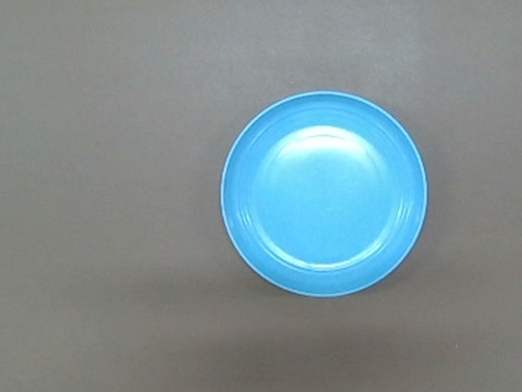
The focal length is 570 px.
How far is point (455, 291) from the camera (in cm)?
58.1
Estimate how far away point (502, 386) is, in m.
0.60
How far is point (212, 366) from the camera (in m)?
0.59
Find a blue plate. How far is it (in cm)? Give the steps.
Pixel: (322, 186)
Endpoints: (221, 194), (426, 194)
Apparent size = 426 - 221 = 205 px
Actual size ≈ 19.7 cm
Depth = focal length · actual size / apparent size = 570 · 19.7 / 205 = 54.8 cm
